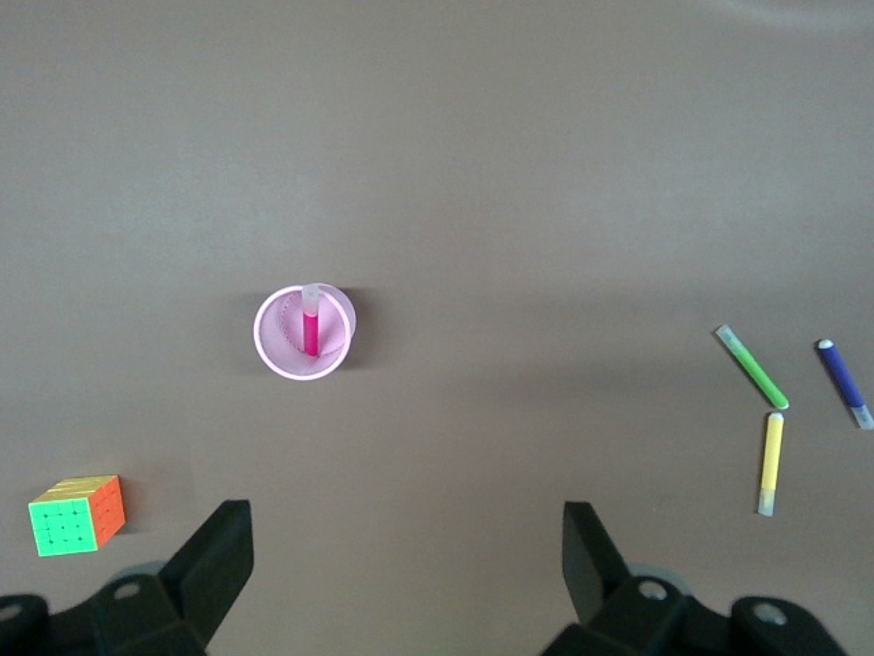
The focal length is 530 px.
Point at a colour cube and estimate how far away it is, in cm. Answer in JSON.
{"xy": [77, 515], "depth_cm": 54.1}
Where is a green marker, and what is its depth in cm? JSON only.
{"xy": [751, 368], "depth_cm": 62.8}
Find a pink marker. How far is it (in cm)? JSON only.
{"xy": [312, 328], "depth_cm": 52.5}
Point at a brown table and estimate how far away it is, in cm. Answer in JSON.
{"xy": [546, 164], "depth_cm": 58.3}
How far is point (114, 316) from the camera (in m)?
0.570
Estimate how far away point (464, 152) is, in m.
0.574
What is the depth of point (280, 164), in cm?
56.1
